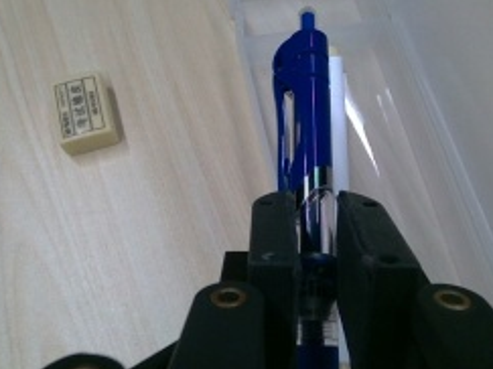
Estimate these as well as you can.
Q: Seen from the camera, does the small cream eraser seen at (82,102) have to move closer or farther to get over to the blue pen seen at (301,59)?
Options: farther | closer
A: closer
Q: Which side of the blue pen seen at (301,59) is the small cream eraser seen at (82,102) on in the image, left or right?
Options: right | left
A: left
Q: Does the small cream eraser seen at (82,102) span less than 0.9 centimetres in width?
Options: No | Yes
A: No
